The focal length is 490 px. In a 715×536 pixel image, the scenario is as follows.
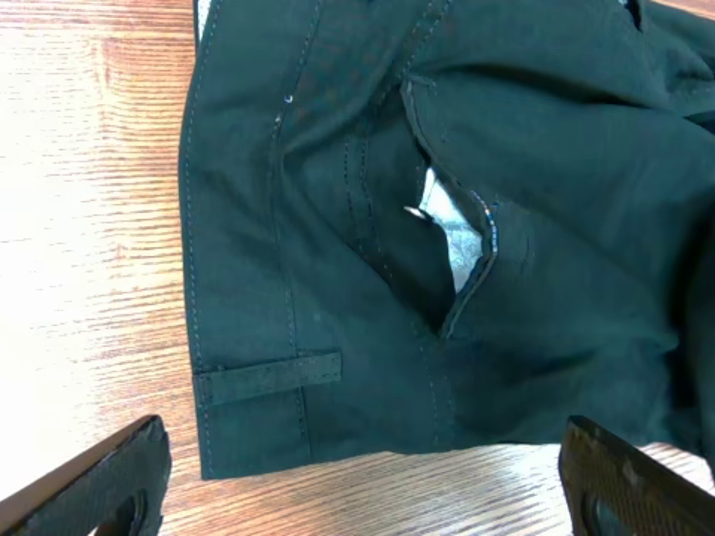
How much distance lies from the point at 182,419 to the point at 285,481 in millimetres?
52

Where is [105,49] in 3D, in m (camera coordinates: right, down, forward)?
(-0.091, -0.078, 0.174)

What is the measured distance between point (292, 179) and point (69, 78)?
8.4 centimetres

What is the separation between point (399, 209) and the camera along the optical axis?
204mm

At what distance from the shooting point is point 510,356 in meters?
0.218

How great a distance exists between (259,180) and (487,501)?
0.195 meters

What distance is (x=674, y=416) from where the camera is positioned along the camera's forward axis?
258 millimetres

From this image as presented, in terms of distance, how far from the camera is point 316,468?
20.9 cm

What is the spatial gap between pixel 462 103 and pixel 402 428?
14.6 cm

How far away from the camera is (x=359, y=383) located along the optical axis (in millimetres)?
180

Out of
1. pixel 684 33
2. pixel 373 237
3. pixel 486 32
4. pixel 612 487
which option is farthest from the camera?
pixel 684 33

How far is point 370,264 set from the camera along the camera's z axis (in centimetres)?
19.8

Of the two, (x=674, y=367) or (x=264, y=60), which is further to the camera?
(x=674, y=367)

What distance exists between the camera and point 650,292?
25.8 centimetres

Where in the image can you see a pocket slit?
(450, 222)

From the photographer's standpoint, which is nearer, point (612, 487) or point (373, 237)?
point (612, 487)

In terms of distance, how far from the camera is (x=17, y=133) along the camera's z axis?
165 millimetres

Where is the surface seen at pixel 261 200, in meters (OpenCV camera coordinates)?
(-0.035, -0.025, 0.176)
